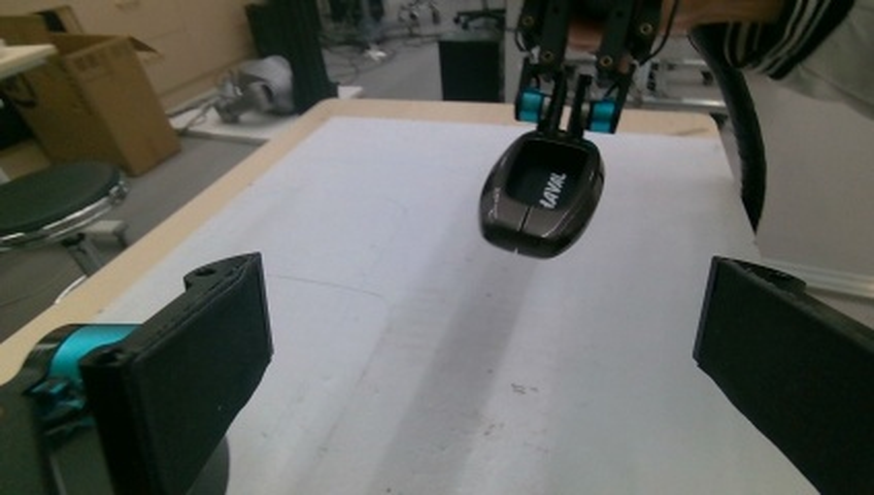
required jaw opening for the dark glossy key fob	4.9cm.
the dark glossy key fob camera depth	20.6cm.
